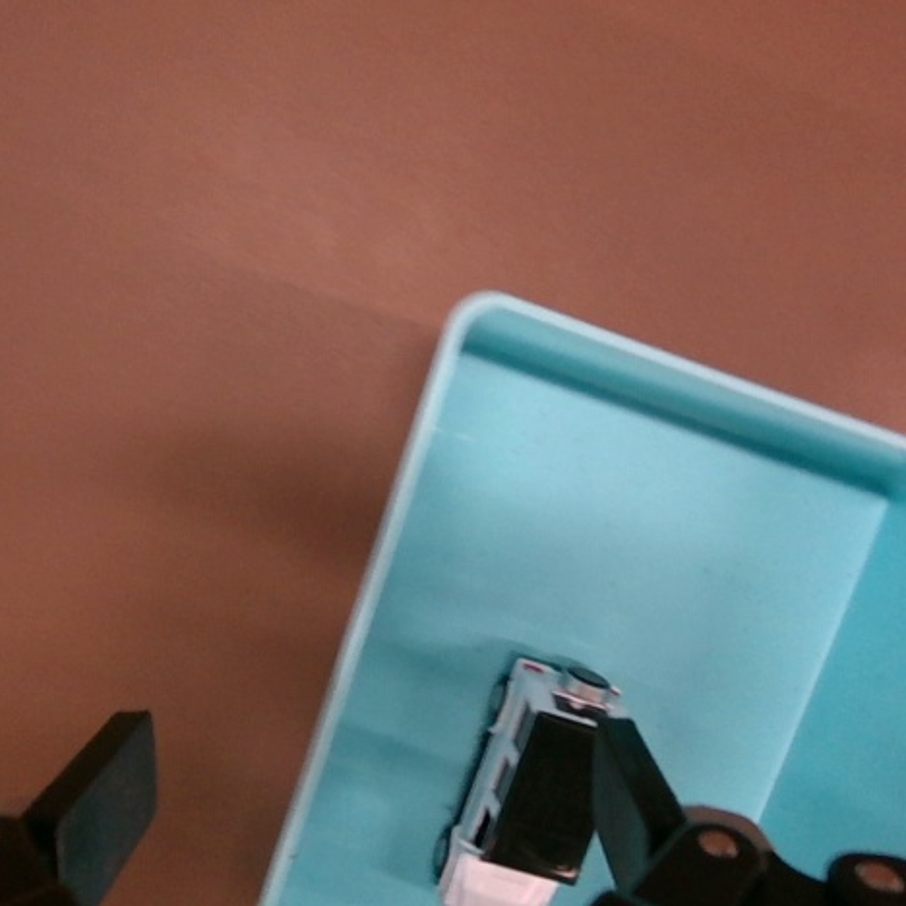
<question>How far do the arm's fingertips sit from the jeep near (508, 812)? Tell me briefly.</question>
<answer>approx 16.8 cm</answer>
